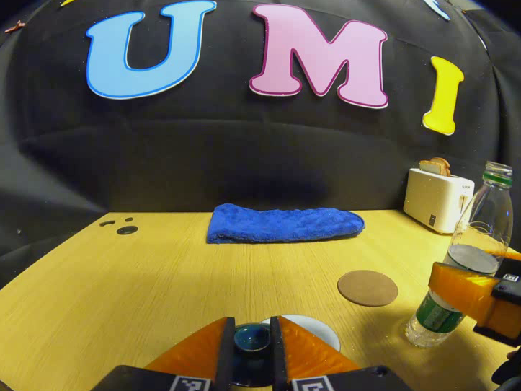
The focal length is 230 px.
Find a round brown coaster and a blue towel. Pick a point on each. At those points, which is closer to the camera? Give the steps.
Round brown coaster: at (367, 288), depth ≈ 28.2 cm
Blue towel: at (238, 225), depth ≈ 50.3 cm
Depths: 28.2 < 50.3
Answer: round brown coaster
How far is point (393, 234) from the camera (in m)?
0.465
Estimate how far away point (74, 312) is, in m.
0.215
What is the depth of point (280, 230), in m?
0.484
